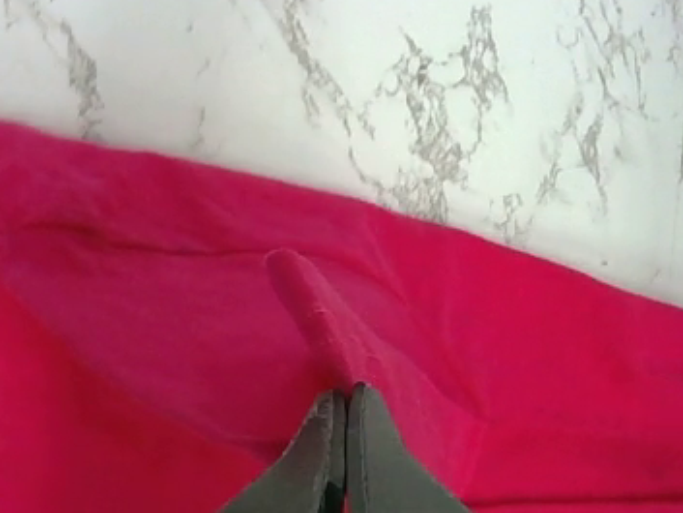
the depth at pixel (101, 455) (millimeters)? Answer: ~282mm
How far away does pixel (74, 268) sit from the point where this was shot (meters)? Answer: ~0.280m
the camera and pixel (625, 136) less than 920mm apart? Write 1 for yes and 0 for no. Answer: 1
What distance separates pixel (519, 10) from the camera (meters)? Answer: ~0.401m
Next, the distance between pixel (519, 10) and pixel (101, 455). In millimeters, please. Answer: ~297mm
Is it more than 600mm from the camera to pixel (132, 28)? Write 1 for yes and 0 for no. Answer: 0
